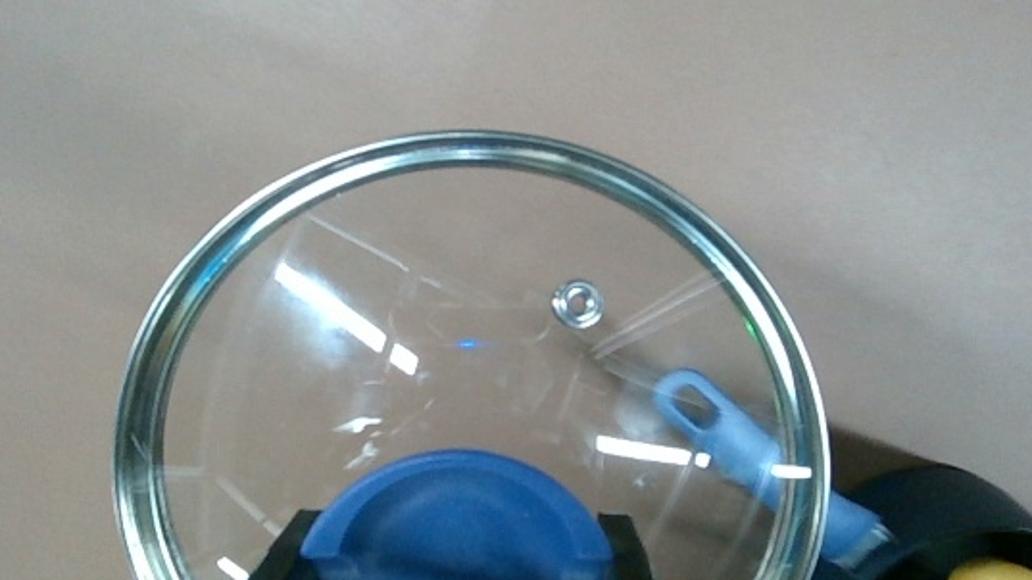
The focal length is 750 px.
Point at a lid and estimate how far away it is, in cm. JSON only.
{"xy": [506, 294], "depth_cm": 41.3}
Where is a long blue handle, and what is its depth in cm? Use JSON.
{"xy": [852, 517], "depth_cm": 40.7}
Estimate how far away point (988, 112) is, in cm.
43.1
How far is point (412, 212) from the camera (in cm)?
40.7
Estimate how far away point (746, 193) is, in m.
0.450
